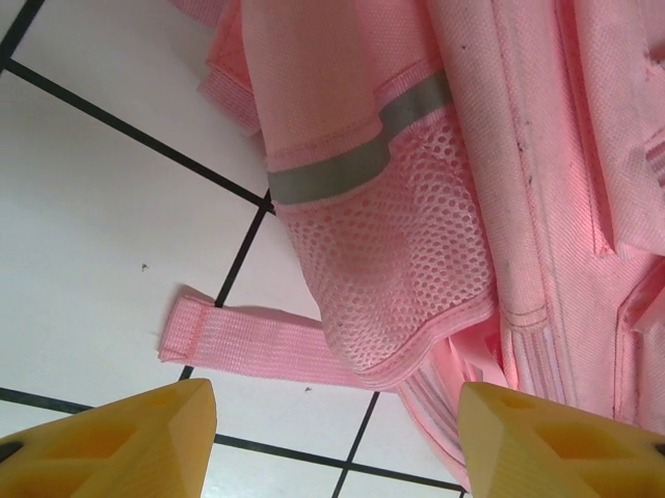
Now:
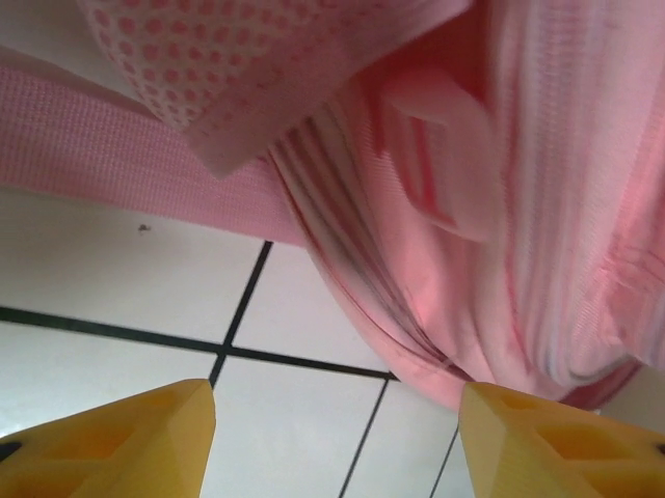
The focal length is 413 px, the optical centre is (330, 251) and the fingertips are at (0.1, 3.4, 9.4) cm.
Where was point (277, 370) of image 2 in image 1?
[381, 482]
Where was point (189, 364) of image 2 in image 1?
[324, 475]
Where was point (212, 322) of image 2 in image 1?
[340, 446]
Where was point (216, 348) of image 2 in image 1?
[342, 464]
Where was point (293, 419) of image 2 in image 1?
out of view
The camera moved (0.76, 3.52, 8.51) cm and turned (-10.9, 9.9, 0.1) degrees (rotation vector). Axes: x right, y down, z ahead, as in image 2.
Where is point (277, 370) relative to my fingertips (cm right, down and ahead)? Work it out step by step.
Match in image 1: (381, 482)
Lens distortion: small
With the camera's turn undone = (381, 482) rotated by (10.9, -9.9, -0.1) degrees = (308, 387)
Shift in x = 308 - 277 = 31 px
Pixels from centre = 308 - 330 = -22 px
Depth = (focal length * move right - pixels from centre * move ahead) / shift = (413 * 0.76 - (-22) * 8.51) / 31 = (313.88 - (-187.22)) / 31 = 501.1 / 31 = 16.2 cm
Right of the camera = (x - centre x) * depth / focal length = (277 - 330) * 16.2 / 413 = -2.1 cm
Down from the camera = (y - centre y) * depth / focal length = (370 - 251) * 16.2 / 413 = 4.7 cm
From the fingertips = (right, down, depth) - fingertips = (-2.1, 4.7, 16.2) - (0.1, 3.4, 9.4) = (-2.2, 1.3, 6.8) cm
Would the fingertips close on that exact spot? no
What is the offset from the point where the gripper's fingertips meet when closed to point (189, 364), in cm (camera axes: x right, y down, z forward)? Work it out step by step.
Match in image 1: (324, 475)
Lens distortion: small
With the camera's turn undone = (324, 475) rotated by (10.9, -9.9, -0.1) degrees = (255, 385)
Shift in x = 255 - 189 = 66 px
Pixels from centre = 255 - 330 = -75 px
Depth = (focal length * move right - pixels from centre * move ahead) / shift = (413 * 0.76 - (-75) * 8.51) / 66 = (313.88 - (-638.25)) / 66 = 952.13 / 66 = 14.4 cm
Right of the camera = (x - centre x) * depth / focal length = (189 - 330) * 14.4 / 413 = -4.9 cm
Down from the camera = (y - centre y) * depth / focal length = (364 - 251) * 14.4 / 413 = 3.9 cm
From the fingertips = (right, down, depth) - fingertips = (-4.9, 3.9, 14.4) - (0.1, 3.4, 9.4) = (-5.0, 0.5, 5.0) cm
Would the fingertips close on that exact spot? no
